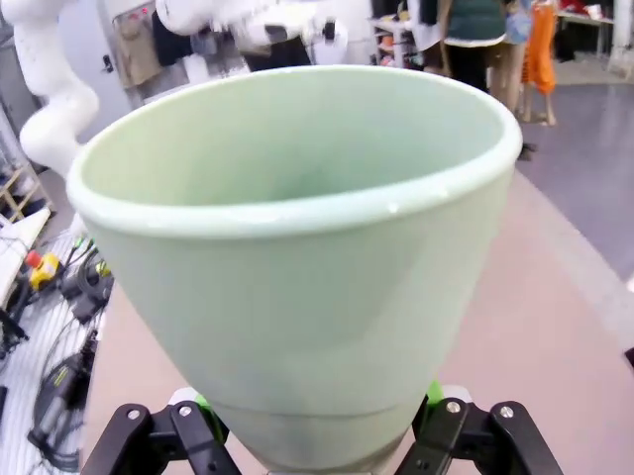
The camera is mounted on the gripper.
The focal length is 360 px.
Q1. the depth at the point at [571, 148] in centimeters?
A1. It's 199.1 centimetres away.

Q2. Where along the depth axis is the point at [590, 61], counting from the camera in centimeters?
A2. Estimated at 340.3 centimetres.

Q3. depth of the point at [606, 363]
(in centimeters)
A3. The point at [606, 363] sits about 26.5 centimetres away.

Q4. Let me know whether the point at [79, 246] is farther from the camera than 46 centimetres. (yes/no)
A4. Yes

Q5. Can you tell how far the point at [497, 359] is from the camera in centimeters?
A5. Roughly 30.5 centimetres.

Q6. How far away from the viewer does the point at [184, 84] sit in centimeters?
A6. Its depth is about 340.5 centimetres.

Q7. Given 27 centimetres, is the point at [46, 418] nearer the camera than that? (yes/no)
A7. No

